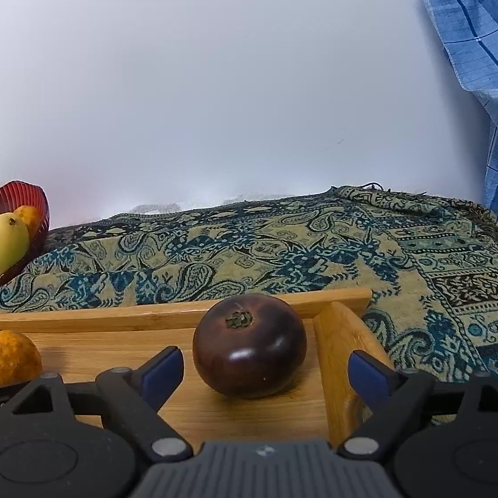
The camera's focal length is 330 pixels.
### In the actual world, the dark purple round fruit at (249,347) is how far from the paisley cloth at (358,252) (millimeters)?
199 mm

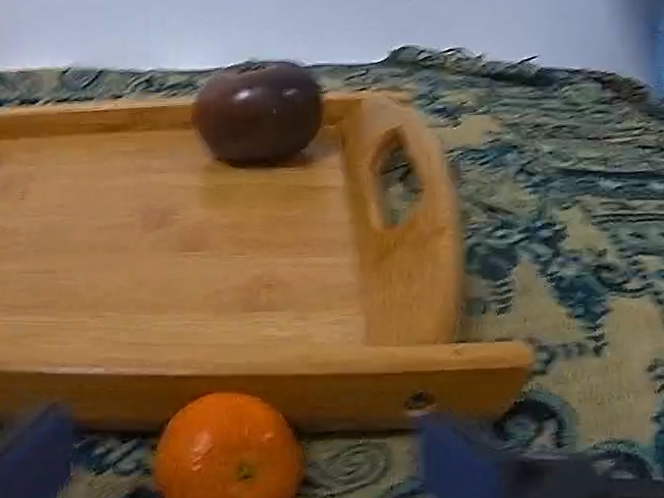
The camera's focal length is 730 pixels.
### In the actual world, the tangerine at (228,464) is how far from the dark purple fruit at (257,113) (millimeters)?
211 mm

